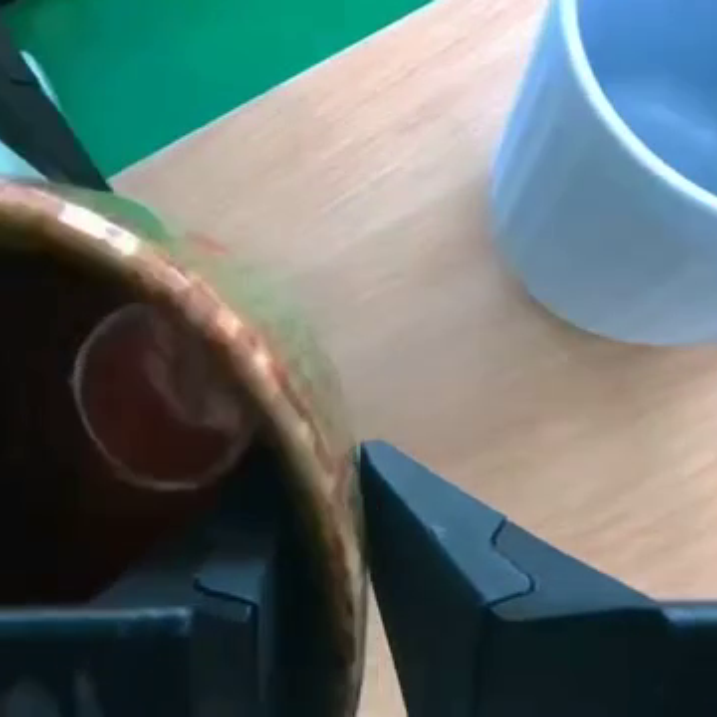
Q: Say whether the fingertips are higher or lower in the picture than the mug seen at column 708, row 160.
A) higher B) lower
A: B
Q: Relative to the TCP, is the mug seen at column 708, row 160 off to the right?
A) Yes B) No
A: A
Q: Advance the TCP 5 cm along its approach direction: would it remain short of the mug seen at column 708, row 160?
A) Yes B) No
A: A
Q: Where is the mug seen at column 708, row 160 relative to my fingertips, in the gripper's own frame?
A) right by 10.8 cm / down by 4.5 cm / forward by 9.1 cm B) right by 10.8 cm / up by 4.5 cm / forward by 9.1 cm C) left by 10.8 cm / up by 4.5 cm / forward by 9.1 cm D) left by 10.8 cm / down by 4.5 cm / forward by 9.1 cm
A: B
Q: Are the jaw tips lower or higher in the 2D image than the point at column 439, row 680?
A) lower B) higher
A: B
